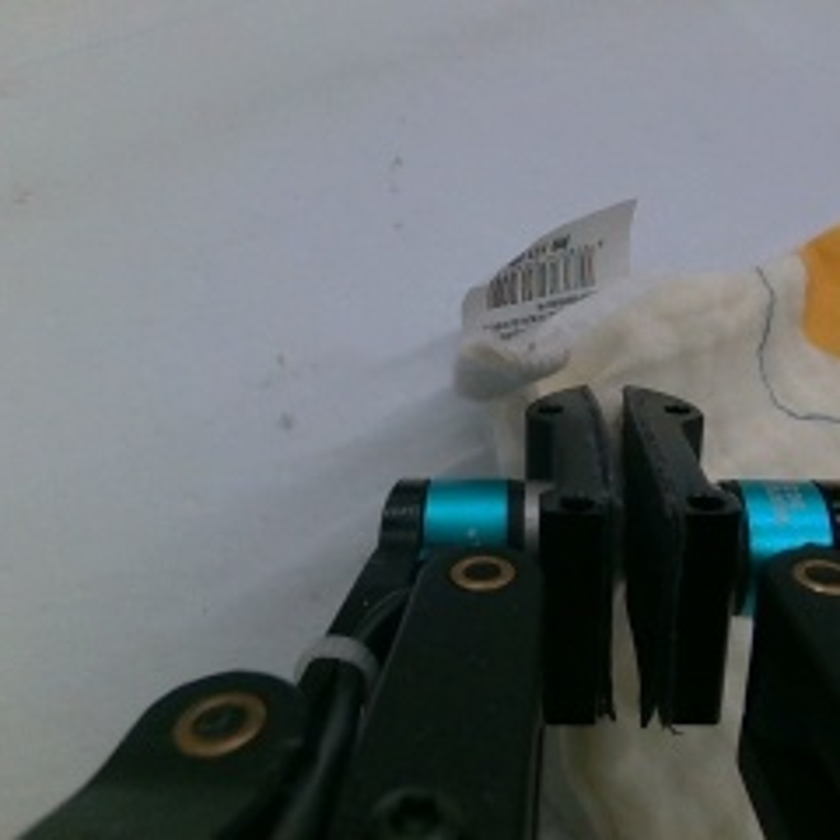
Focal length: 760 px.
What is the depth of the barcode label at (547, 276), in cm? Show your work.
Physical size ≈ 3.3 cm
Edges: (463, 326), (629, 229)
Size in the image = √((629 - 463)² + (326 - 229)²) = 192 px
Distance from the camera = focal length × physical size / size in the image = 760 × 3.3 / 192 = 13.1 cm
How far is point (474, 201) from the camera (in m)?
0.151
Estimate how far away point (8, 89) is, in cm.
15.9
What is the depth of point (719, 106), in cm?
17.1
